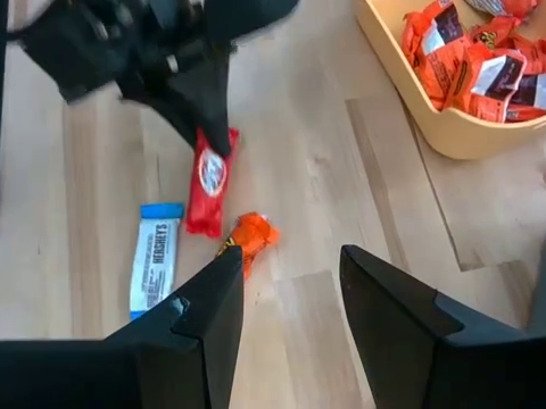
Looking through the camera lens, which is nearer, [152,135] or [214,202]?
[214,202]

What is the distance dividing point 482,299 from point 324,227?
11.8 cm

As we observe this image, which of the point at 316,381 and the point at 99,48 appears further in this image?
the point at 316,381

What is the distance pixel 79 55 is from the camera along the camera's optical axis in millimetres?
180

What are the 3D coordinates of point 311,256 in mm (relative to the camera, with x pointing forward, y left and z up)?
(277, -28, -38)

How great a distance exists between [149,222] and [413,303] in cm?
25.2

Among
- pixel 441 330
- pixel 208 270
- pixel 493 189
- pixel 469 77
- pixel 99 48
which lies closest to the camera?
pixel 441 330

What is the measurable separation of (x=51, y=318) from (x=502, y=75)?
374 millimetres

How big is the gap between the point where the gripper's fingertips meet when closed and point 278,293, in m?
0.169

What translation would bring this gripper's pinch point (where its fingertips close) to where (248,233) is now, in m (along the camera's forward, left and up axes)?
(0.156, 0.026, -0.003)

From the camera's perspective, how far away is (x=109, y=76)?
0.194 metres

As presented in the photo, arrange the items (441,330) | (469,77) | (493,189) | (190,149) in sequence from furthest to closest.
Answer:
(190,149) > (493,189) > (469,77) > (441,330)

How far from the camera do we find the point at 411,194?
11.06 inches

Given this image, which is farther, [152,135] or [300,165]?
[152,135]

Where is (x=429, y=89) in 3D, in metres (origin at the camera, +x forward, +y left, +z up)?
(0.273, -0.115, 0.085)

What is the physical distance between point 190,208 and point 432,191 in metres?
0.180

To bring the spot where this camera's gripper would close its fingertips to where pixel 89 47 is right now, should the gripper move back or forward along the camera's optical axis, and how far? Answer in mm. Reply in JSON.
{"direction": "forward", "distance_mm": 69}

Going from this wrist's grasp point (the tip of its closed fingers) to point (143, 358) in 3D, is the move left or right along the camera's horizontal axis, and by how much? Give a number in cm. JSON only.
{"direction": "left", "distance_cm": 2.1}

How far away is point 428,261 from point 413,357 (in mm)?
216

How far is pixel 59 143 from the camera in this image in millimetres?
333

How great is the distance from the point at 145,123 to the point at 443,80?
245 mm

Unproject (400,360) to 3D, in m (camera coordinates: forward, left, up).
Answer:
(0.072, -0.025, -0.030)

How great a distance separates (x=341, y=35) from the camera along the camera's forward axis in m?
0.331

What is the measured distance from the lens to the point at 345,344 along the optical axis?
256mm

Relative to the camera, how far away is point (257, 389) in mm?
255

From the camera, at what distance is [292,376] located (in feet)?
0.833

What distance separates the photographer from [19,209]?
317 millimetres
